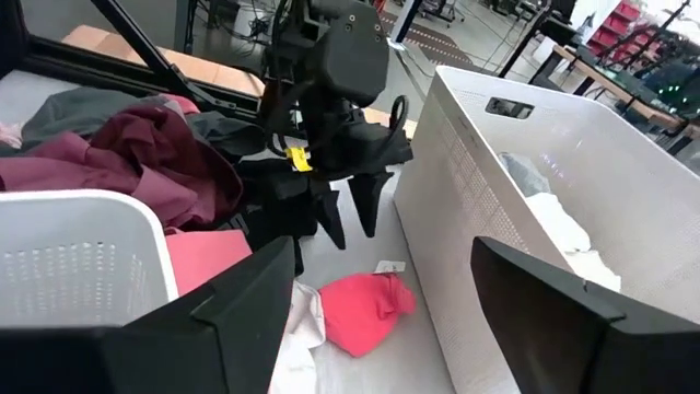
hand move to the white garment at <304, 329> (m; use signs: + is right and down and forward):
[-0.057, 0.201, 0.197]
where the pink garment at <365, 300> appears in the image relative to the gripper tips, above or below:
below
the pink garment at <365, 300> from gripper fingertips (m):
0.312
